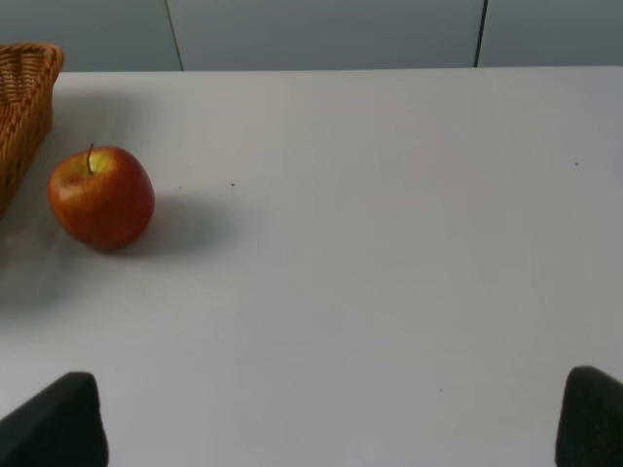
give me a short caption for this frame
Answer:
Red apple on a white table
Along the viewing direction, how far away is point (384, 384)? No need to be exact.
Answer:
412 mm
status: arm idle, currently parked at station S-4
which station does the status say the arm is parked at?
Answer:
S-4
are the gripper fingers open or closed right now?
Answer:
They're open, spread wide apart.
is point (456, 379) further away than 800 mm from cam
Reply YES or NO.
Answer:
NO
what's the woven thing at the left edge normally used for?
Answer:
Holding or carrying items
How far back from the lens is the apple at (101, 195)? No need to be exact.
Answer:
470 mm
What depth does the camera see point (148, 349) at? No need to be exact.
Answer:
436 mm
